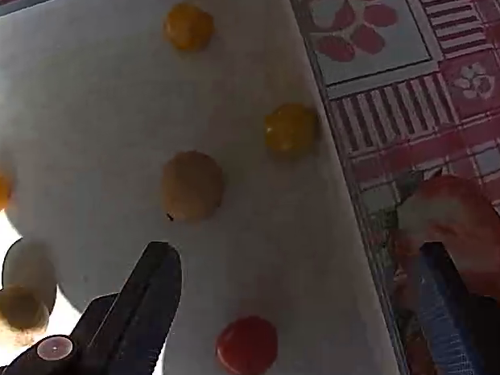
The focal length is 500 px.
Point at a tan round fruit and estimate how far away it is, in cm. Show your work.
Pixel: (190, 179)
Edge pixels: (192, 151), (192, 220)
Apparent size = 220 − 151 = 69 px
Actual size ≈ 2.6 cm
Depth = focal length × actual size / apparent size = 500 × 2.6 / 69 = 18.8 cm
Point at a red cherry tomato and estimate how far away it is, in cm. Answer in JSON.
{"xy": [248, 342], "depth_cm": 16.6}
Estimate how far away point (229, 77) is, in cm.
21.4
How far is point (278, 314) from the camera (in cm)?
18.6
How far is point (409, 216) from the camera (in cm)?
20.2
